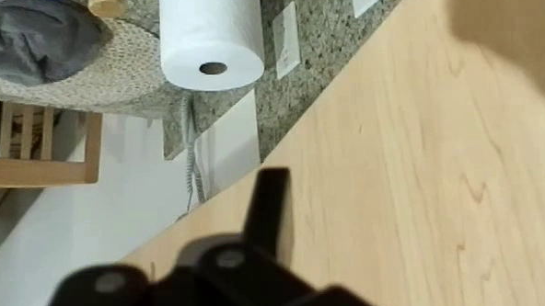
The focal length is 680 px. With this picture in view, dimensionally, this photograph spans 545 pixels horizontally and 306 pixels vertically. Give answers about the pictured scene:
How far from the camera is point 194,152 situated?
1.433 meters

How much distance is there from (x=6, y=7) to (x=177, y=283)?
109.9 centimetres

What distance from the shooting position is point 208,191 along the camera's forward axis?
139.1 centimetres

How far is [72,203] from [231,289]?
2.396 metres

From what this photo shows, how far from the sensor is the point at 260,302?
0.104 metres

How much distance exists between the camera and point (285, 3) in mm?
1143

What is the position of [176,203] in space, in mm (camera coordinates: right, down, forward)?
(-204, 109, 1506)

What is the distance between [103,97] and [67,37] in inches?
14.30

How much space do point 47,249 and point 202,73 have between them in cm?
180.2

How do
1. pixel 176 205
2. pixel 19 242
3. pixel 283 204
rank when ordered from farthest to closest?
pixel 19 242 → pixel 176 205 → pixel 283 204

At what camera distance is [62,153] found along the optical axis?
2016mm

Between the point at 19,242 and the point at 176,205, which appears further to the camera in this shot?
the point at 19,242

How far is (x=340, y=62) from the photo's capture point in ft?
3.227

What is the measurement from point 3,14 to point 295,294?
44.26 inches

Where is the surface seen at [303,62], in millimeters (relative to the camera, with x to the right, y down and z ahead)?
(50, -146, 1074)

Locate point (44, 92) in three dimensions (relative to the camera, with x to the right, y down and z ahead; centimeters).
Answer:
(-45.8, -12.5, 143.8)

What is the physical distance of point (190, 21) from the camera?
987mm

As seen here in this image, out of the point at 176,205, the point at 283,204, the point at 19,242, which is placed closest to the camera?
the point at 283,204

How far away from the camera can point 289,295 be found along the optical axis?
0.338ft

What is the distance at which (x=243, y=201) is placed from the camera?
543mm

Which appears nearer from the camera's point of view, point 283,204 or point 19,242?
point 283,204

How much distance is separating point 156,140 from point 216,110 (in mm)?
352
